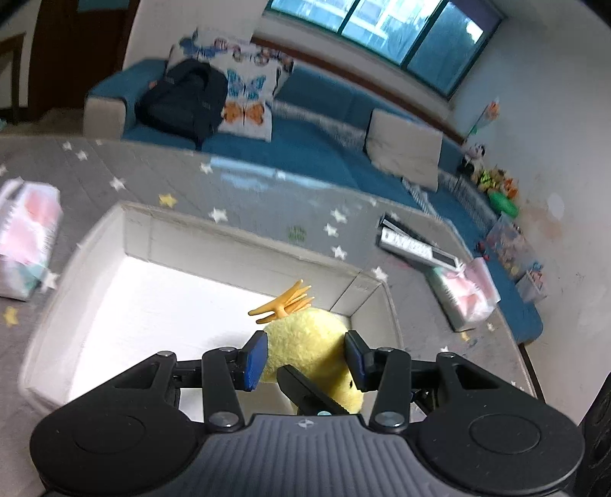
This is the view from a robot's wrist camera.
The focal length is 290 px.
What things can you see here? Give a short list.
White box, yellow plush toy, black gripper, tissue packs, starry tablecloth, blue sofa, backpack, cushions, window
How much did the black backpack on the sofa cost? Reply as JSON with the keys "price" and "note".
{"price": null, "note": "The photo can't show what the backpack cost."}
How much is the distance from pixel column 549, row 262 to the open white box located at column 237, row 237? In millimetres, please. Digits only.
2091
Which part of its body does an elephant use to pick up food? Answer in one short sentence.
An elephant picks up food with its trunk.
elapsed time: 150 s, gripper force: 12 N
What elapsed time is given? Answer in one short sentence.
The elapsed time given is 150 s.
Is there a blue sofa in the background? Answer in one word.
Yes
